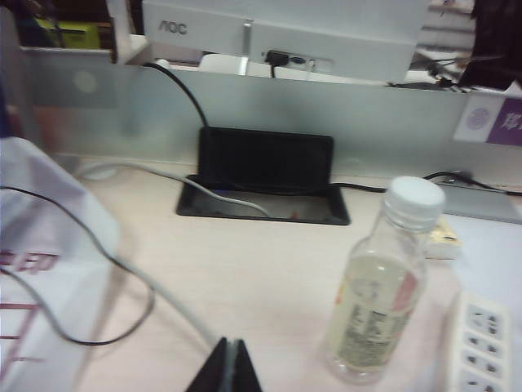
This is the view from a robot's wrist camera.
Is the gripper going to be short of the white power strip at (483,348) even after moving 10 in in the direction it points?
No.
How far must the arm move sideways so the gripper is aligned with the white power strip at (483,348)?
Compared with the fingertips, the white power strip at (483,348) sits off to the side by 213 mm right.
